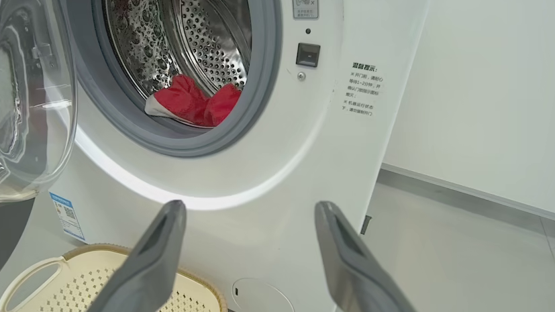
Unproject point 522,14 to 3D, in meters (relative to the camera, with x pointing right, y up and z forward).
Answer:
(0.471, 0.273, 0.698)

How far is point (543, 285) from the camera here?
2.352 ft

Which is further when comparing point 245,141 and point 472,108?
point 472,108

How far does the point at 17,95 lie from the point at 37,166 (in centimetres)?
6.2

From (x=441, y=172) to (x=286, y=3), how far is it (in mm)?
734

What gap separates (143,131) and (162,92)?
0.248 ft

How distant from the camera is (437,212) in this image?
89.9 centimetres

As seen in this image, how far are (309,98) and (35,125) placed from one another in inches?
10.08

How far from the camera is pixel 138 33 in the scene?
2.000 feet

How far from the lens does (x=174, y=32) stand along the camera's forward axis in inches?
26.07

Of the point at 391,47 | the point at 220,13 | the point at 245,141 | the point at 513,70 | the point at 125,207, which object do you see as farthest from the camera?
the point at 513,70

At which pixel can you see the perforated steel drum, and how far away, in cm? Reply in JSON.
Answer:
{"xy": [211, 26], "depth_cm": 66.0}

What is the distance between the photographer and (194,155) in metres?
0.427

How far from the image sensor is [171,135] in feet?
1.487

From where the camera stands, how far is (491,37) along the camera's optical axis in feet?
2.406

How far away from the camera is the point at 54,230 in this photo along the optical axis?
0.662 metres

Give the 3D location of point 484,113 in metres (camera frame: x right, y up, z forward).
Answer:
(0.463, 0.093, 0.800)

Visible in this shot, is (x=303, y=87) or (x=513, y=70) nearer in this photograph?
(x=303, y=87)

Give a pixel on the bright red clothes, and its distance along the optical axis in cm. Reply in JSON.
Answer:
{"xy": [193, 100], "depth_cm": 49.6}
